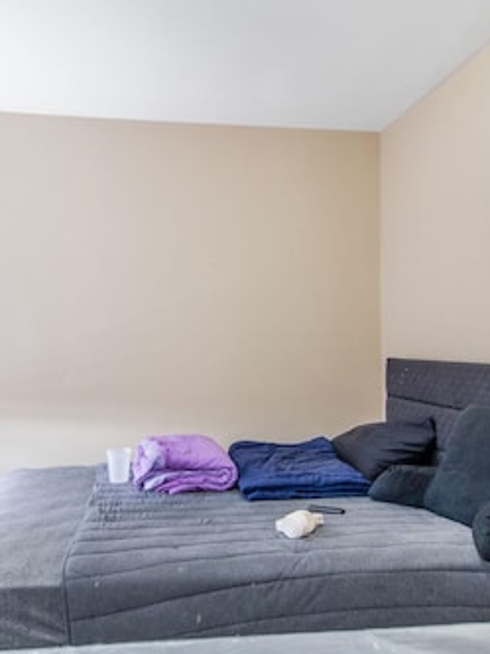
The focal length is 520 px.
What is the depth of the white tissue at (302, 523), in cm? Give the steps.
Edge pixels: (276, 531), (323, 515)
True span ≈ 17.2 cm
Apparent span = sqrt((323 - 276)^2 + (531 - 515)^2) = 50 px
Depth = focal length * true span / apparent span = 520 * 17.2 / 50 = 178.9 cm
